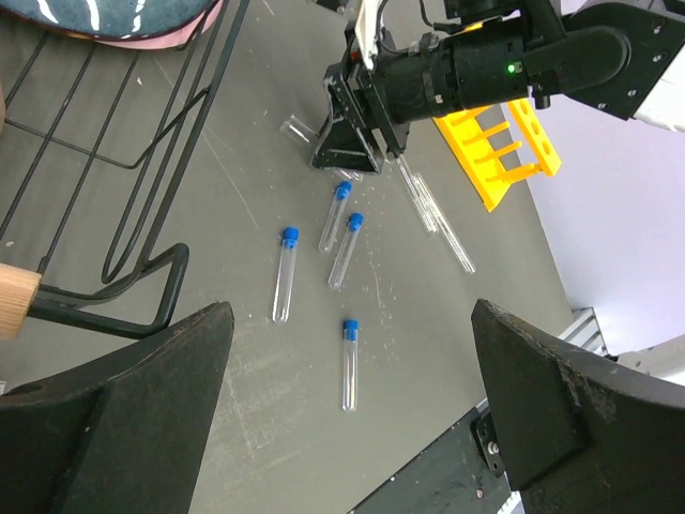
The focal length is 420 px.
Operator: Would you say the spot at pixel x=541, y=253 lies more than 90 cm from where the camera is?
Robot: no
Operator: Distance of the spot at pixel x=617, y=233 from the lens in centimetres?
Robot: 69.2 cm
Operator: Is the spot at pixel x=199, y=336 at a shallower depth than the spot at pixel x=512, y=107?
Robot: yes
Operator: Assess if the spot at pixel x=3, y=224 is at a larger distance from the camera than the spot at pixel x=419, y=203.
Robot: no
